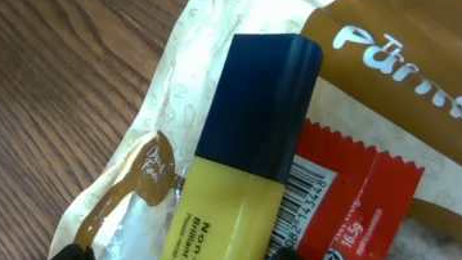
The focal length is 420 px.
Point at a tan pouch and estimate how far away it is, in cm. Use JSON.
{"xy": [420, 54], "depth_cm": 11.0}
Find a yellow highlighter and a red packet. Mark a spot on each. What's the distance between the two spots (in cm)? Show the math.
Yellow highlighter: at (233, 182), depth ≈ 9.5 cm
Red packet: at (355, 209), depth ≈ 9.5 cm
Gap across the image ≈ 2.9 cm
Depth gap = 9.5 - 9.5 = 0.0 cm
Distance = √(gap across the image² + depth gap²) = √(2.9² + 0.0²) = 2.9 cm
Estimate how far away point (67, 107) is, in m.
0.170
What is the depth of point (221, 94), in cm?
10.4
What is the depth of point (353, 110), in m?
0.099
